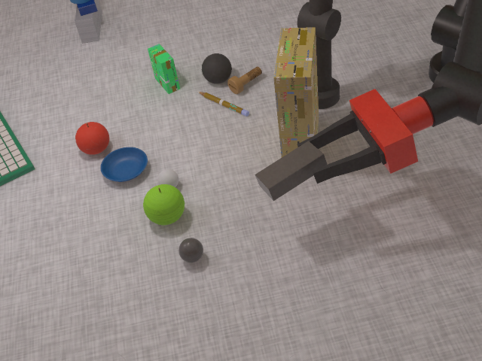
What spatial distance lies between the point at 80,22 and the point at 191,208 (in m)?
0.65

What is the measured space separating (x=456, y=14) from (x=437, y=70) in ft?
0.40

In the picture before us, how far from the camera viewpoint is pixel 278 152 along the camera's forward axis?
1311mm

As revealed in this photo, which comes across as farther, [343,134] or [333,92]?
[333,92]

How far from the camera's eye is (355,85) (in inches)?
56.10

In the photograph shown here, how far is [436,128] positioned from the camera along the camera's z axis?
51.47 inches

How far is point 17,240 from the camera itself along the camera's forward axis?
123.0cm

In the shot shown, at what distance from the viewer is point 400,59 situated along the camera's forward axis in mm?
1467

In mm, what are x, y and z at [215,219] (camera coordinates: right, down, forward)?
(-47, 71, 1211)

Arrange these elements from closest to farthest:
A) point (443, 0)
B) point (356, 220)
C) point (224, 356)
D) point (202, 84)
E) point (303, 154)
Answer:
point (224, 356)
point (303, 154)
point (356, 220)
point (202, 84)
point (443, 0)

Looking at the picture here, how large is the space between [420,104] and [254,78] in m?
0.48

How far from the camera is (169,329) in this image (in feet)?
3.49

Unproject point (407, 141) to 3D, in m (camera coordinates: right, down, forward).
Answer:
(0.258, -0.060, 1.027)

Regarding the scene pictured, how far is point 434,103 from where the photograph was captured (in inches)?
41.87

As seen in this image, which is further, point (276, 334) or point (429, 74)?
point (429, 74)

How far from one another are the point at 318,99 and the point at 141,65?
1.486 feet

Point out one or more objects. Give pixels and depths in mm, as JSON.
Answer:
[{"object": "bowl", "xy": [123, 164], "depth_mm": 1332}, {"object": "block", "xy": [89, 25], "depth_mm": 1618}]

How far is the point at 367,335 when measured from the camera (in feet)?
3.33
